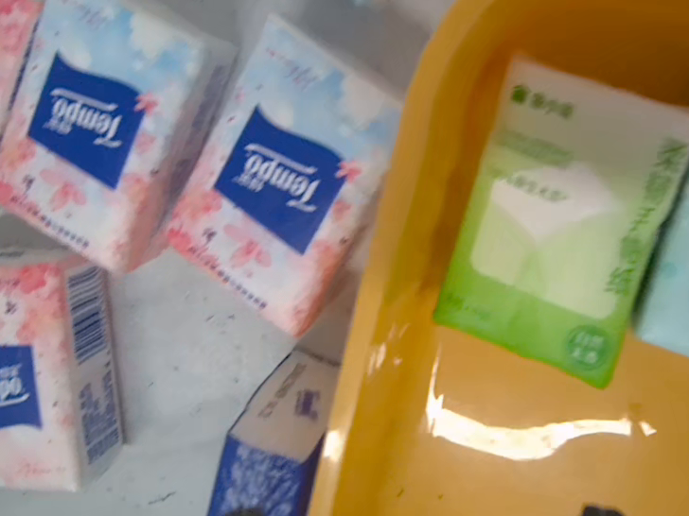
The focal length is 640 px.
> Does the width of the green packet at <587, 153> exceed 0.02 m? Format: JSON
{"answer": true}
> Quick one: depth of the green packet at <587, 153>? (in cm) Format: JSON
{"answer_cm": 15.9}
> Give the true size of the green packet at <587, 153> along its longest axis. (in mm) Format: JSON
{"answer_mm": 69}
